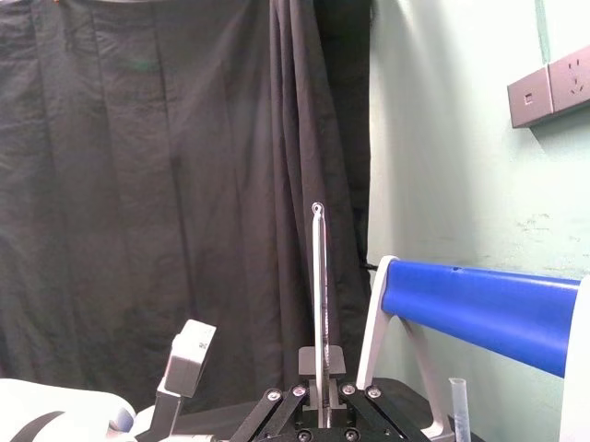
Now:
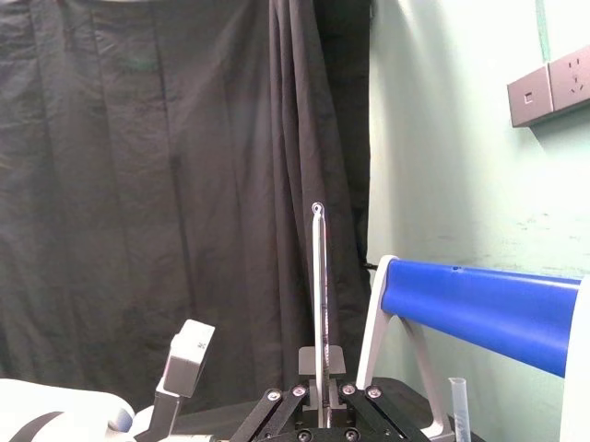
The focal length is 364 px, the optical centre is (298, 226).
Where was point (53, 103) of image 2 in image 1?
[54, 104]
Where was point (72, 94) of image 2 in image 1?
[72, 94]
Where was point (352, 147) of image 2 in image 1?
[352, 148]
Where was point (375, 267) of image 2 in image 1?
[375, 268]
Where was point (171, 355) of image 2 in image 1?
[173, 355]
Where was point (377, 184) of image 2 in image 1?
[377, 185]
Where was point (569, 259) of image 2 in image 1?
[569, 259]
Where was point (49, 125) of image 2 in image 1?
[49, 126]
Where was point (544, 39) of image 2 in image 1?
[544, 40]
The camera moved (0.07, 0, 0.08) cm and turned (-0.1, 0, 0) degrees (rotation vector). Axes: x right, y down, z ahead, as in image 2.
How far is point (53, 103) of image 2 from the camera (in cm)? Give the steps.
Match in image 1: (54, 104)
Lens distortion: small
Corrected for the turn = (54, 104) rotated by (0.1, 0, 0) degrees = (54, 103)
Shift in x = 54 − 53 = 1 px, too small to triangulate
Estimated depth ≈ 115.0 cm
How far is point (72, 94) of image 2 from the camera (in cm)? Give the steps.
Match in image 1: (72, 94)
Lens distortion: small
Corrected for the turn = (72, 94) rotated by (0.1, 0, 0) degrees = (72, 93)
Shift in y = 93 − 94 = -1 px, too small to triangulate
Estimated depth ≈ 115.1 cm
